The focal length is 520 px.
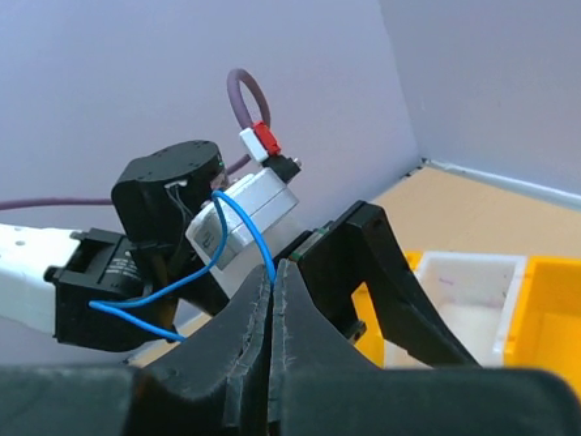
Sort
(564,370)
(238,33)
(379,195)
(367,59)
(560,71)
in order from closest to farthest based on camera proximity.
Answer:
(564,370) < (560,71) < (238,33) < (367,59) < (379,195)

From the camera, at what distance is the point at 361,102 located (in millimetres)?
921

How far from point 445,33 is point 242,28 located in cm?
31.5

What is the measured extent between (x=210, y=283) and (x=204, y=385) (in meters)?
0.263

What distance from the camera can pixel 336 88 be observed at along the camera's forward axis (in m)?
0.889

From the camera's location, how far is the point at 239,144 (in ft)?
2.726

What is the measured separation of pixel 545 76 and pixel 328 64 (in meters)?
0.342

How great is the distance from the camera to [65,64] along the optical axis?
67.9 centimetres

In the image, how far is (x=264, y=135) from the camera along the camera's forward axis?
0.842 feet

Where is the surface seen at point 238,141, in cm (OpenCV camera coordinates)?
(-8.4, -12.3, 82.8)

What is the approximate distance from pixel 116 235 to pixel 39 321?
3.06 inches

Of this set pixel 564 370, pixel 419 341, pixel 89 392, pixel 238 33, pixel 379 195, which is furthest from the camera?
pixel 379 195

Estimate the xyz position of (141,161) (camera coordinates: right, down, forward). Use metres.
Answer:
(-0.096, -0.037, 0.332)

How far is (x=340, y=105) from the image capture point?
0.901m

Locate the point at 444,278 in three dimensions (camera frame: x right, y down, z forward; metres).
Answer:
(0.188, 0.074, 0.631)

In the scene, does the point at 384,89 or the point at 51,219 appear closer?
the point at 51,219

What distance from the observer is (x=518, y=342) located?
0.483m

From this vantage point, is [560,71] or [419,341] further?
[560,71]

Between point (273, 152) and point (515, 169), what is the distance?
67.7 cm

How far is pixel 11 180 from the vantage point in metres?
0.688

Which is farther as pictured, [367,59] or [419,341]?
[367,59]

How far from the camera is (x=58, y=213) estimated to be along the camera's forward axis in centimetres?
72.7

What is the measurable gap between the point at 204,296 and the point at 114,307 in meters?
0.058
